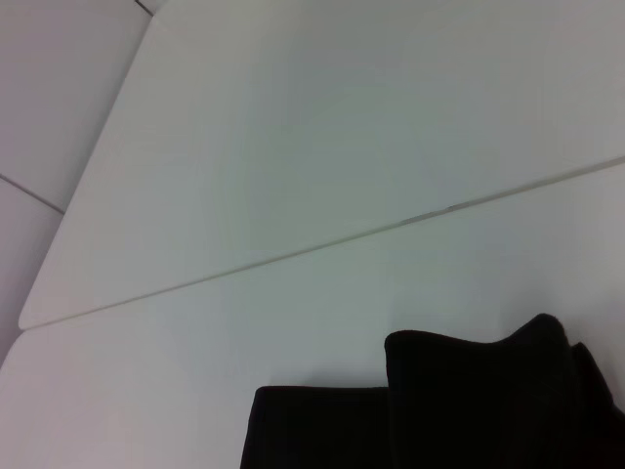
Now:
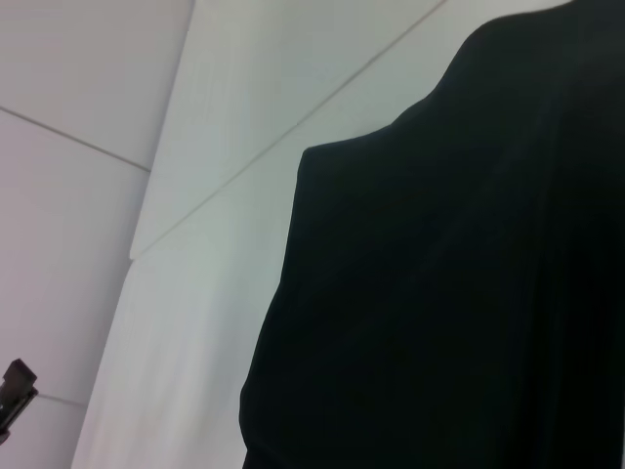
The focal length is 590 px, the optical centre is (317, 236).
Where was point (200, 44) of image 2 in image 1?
[155, 74]
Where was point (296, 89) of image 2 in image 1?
[319, 194]
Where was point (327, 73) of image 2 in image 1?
[376, 193]
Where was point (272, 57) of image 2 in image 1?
[276, 134]
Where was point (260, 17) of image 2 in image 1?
[254, 73]
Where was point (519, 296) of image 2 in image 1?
out of view
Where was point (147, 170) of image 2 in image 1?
[60, 212]
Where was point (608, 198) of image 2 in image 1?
out of view
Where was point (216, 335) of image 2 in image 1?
out of view
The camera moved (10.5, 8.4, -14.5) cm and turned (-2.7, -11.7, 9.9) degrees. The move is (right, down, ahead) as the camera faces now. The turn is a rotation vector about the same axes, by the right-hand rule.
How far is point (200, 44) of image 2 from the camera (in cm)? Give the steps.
Match in image 1: (155, 74)
Lens distortion: small
With the camera's turn undone = (155, 74) rotated by (2.7, 11.7, -9.9) degrees = (251, 70)
Parallax in x = 251 - 200 = 51 px
Pixels from centre = 251 - 317 = -66 px
Depth = (focal length * move right - pixels from centre * move ahead) / parallax = (590 * 10.5 - (-66) * (-14.5)) / 51 = (6195 - 957) / 51 = 5238 / 51 = 102.7 cm
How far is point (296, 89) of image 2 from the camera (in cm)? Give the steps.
Match in image 1: (319, 194)
Lens distortion: small
With the camera's turn undone = (319, 194) rotated by (2.7, 11.7, -9.9) degrees = (431, 155)
Parallax in x = 431 - 296 = 135 px
Pixels from centre = 431 - 317 = 114 px
Depth = (focal length * move right - pixels from centre * move ahead) / parallax = (590 * 10.5 - 114 * (-14.5)) / 135 = (6195 - (-1653)) / 135 = 7848 / 135 = 58.1 cm
